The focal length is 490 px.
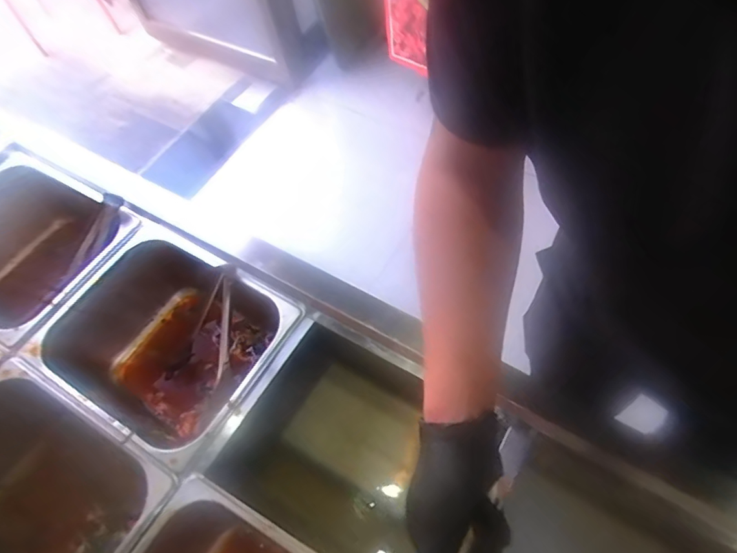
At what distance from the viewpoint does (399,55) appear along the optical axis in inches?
79.61

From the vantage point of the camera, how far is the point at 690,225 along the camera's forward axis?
217mm

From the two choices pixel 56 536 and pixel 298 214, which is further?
pixel 298 214

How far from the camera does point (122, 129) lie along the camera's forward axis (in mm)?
2241

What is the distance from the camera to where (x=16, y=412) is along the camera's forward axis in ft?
2.263

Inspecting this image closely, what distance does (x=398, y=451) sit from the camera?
2.416 feet

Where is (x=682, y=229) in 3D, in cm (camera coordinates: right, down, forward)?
(15.0, -2.3, 22.1)

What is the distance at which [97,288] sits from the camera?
737mm

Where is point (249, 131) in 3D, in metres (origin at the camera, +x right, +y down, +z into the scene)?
(-0.511, -0.628, 2.144)

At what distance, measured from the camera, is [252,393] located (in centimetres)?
63.6

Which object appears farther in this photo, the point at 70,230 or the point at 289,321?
the point at 70,230

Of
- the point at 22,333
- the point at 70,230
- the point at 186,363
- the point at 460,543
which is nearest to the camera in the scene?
the point at 460,543

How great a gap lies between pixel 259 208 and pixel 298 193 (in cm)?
22.6

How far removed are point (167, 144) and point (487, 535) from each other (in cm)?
225.1

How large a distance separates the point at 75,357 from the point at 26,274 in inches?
9.73

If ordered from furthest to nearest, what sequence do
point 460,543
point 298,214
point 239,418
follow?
1. point 298,214
2. point 239,418
3. point 460,543

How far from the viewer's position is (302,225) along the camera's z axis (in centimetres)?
246.4

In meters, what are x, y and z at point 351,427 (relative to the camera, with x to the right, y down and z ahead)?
(-0.023, 0.222, 0.715)

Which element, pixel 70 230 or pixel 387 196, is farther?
pixel 387 196

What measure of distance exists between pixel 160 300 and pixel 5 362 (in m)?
0.220

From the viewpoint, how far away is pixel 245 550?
0.666 m

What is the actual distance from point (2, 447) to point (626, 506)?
2.816 ft

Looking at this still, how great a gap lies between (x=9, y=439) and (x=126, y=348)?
0.183 metres
